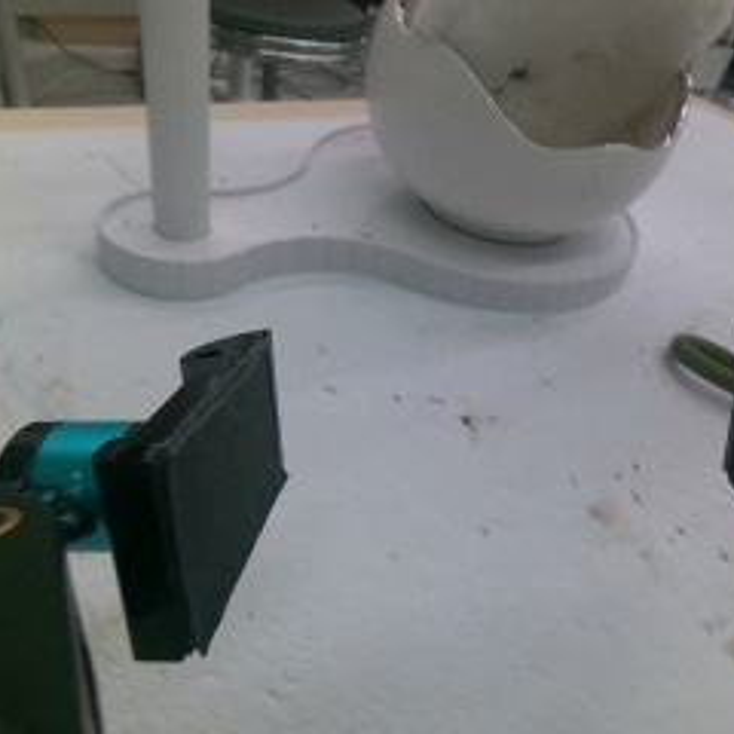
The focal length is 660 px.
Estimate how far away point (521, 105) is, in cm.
26.7
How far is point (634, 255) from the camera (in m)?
0.321
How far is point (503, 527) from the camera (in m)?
0.189
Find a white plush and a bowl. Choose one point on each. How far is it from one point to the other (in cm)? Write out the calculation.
White plush: pixel (579, 62), depth ≈ 25.9 cm
Bowl: pixel (515, 191), depth ≈ 25.3 cm
Gap in the image plane ≈ 5.8 cm
Depth gap = 25.9 − 25.3 = 0.6 cm
Straight-line distance = √(gap in the image plane² + depth gap²) = √(5.8² + 0.6²) = 5.8 cm
